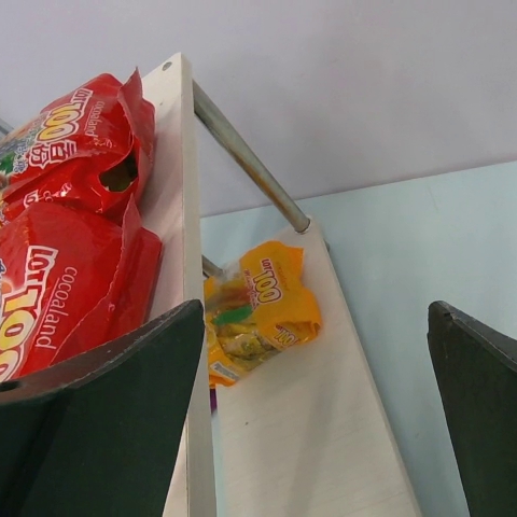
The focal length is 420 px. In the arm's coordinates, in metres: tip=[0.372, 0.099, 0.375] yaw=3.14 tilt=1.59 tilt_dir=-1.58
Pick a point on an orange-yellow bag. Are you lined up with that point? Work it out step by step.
Orange-yellow bag: at (261, 311)
Where the gripper would land, going straight down: (501, 497)
Error right in the picture ≈ -0.191 m
Error up in the picture ≈ 0.185 m
Picture right, in the arm's axes = (cos(yaw), sin(yaw)) = (cos(3.14), sin(3.14)) = (-1.000, 0.002)
Picture up, in the arm's axes = (-sin(yaw), cos(yaw)) = (-0.002, -1.000)
Move = error right × picture right + error up × picture up = -0.191 × (-1.000, 0.002) + 0.185 × (-0.002, -1.000) = (0.191, -0.185) m
Target = tip + move = (0.372, 0.099) + (0.191, -0.185) = (0.563, -0.086) m
Distance to move = √(0.191² + (-0.185)²) = 0.266 m
Lined up (within 0.02 m)? 0.266 ≥ 0.02, so no
